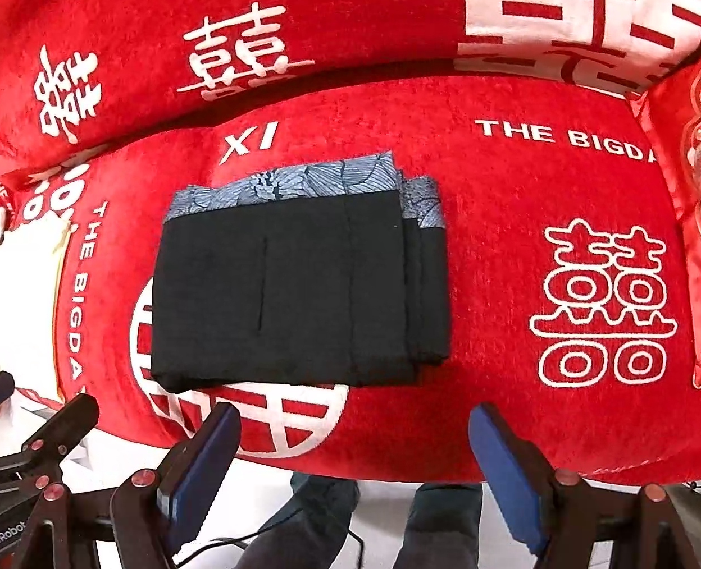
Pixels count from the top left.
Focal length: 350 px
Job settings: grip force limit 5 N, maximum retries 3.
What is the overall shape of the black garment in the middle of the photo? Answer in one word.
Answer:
Rectangular
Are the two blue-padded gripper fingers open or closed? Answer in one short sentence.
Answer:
The gripper fingers are open.
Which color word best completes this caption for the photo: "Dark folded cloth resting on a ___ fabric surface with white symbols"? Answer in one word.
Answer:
Red
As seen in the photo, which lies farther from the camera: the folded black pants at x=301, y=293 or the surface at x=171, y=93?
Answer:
the surface at x=171, y=93
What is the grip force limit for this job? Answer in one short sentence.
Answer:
The grip force limit is 5 N.
